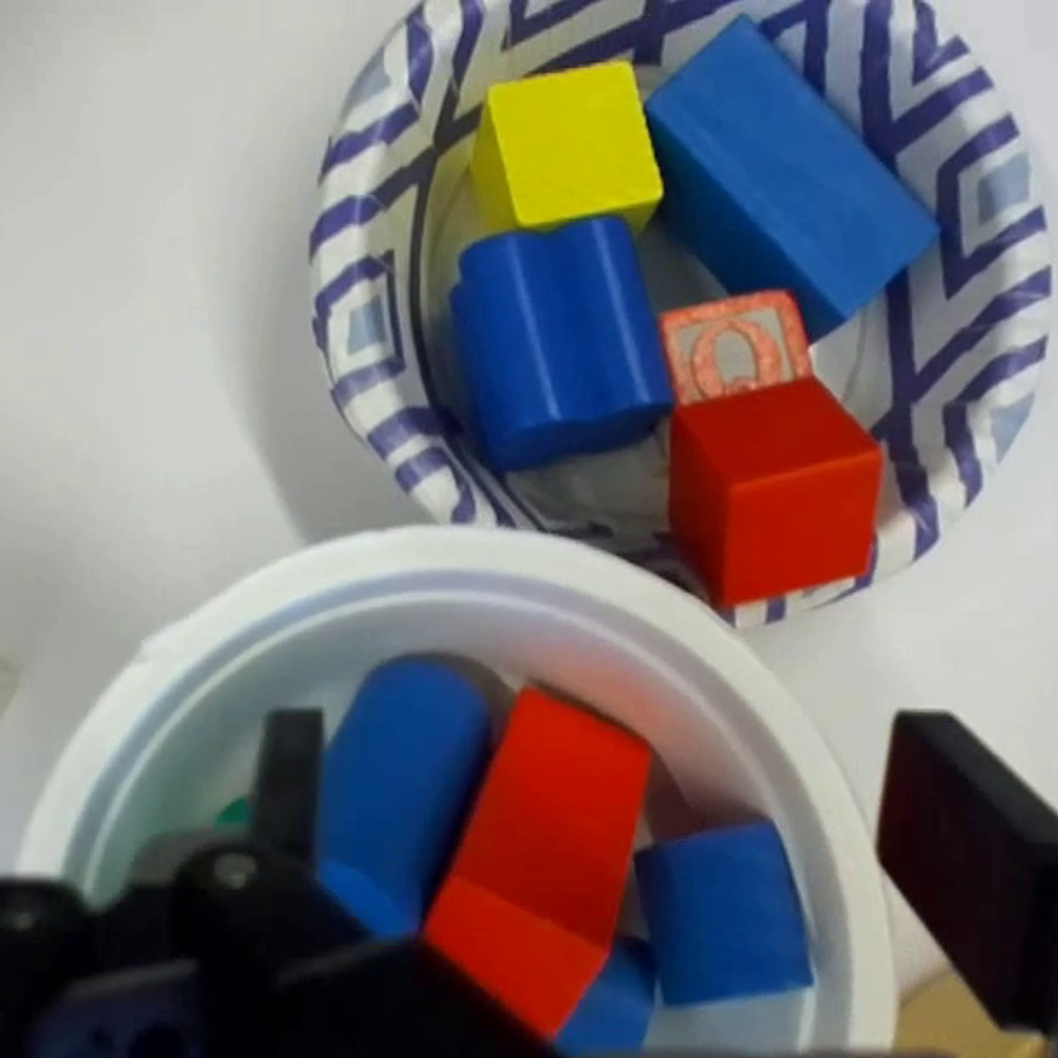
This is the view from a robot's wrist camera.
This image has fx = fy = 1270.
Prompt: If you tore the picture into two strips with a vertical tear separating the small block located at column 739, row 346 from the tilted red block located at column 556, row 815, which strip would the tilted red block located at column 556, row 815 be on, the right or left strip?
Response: left

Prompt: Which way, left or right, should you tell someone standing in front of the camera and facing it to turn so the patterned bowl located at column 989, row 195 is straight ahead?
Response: left

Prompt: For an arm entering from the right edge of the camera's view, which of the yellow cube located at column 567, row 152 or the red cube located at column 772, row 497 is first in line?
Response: the red cube

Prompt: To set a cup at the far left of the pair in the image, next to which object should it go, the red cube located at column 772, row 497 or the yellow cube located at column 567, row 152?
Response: the yellow cube

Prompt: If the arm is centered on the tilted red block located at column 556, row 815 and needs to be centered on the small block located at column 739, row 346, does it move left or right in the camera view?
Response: right

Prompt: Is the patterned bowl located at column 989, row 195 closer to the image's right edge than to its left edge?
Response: yes

